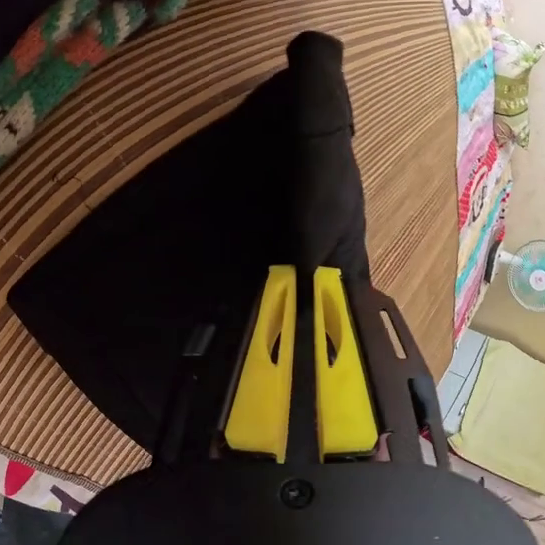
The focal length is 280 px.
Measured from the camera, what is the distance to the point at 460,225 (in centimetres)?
66.2

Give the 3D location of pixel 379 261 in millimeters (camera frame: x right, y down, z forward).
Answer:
(167, -18, 418)

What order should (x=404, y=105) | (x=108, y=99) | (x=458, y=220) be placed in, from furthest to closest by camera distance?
(x=458, y=220) > (x=404, y=105) > (x=108, y=99)

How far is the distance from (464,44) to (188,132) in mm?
637

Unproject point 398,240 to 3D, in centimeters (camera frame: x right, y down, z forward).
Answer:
(21.1, -5.5, 44.0)

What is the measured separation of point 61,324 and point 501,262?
1655 millimetres

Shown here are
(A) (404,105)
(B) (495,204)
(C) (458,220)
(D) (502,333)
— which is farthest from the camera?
(D) (502,333)

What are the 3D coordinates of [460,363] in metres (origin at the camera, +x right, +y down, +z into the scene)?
(1.448, 0.720, 1.805)

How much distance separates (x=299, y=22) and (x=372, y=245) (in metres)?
0.294

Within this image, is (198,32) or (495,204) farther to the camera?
(495,204)

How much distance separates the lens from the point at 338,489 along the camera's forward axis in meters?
0.046

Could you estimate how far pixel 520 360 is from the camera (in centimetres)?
159.5

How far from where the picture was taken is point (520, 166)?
91.2cm

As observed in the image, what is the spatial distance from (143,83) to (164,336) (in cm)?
17.8

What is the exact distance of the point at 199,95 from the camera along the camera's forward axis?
0.574ft

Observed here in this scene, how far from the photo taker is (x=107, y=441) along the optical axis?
0.659ft

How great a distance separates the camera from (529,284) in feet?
3.176

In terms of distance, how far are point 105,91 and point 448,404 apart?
2.315m

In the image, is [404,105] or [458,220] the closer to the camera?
[404,105]

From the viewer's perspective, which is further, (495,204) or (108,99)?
(495,204)

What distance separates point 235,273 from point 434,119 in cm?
43.5

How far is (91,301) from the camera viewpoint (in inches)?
6.48

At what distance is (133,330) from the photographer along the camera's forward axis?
0.188 meters
